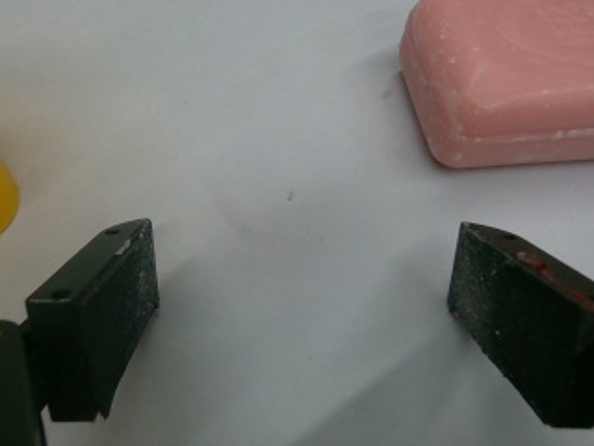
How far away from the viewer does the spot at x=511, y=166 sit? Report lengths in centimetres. 12.8 centimetres.
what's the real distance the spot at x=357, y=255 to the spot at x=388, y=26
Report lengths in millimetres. 99 millimetres.
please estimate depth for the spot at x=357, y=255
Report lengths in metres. 0.108 metres.
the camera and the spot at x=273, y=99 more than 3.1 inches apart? Yes.
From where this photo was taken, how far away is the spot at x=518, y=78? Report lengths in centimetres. 10.6 centimetres.
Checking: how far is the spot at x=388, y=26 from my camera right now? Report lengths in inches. 6.2 inches.
